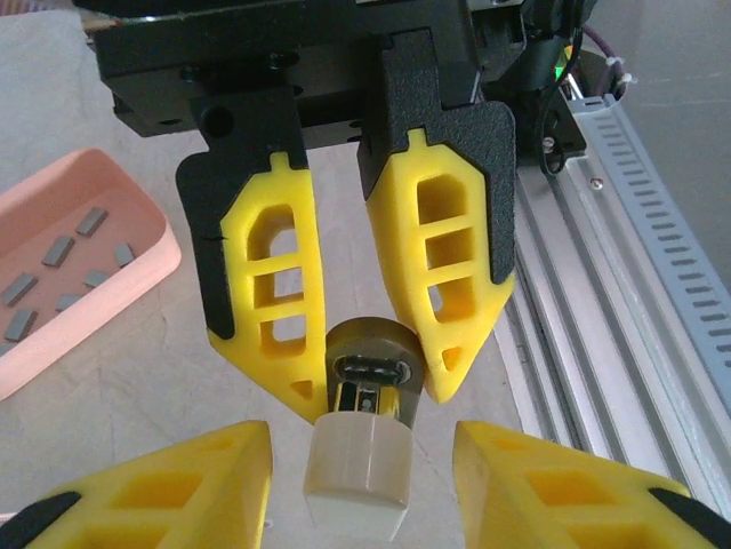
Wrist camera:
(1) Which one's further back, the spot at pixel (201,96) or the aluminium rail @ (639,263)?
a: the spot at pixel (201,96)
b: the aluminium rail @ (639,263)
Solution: b
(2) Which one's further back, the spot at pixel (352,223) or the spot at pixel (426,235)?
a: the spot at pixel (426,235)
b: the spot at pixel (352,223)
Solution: b
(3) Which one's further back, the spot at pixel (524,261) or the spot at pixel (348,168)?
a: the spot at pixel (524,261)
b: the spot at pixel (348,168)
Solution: b
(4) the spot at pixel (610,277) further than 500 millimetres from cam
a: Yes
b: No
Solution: b
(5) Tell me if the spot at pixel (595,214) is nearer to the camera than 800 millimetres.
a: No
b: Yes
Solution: b
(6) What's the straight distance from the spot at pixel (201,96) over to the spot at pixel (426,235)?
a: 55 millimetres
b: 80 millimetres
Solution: a
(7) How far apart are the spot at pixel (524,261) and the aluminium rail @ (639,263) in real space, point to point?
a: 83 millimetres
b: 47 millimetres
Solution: a
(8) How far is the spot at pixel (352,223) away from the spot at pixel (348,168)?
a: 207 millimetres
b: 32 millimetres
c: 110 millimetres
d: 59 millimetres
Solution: d
